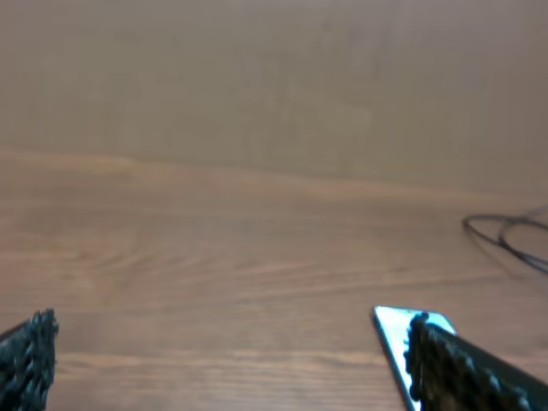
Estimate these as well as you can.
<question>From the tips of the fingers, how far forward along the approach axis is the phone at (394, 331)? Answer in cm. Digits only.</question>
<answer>18.3</answer>
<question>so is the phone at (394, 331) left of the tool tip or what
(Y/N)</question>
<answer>N</answer>
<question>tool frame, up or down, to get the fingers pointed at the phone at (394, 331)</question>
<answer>down</answer>
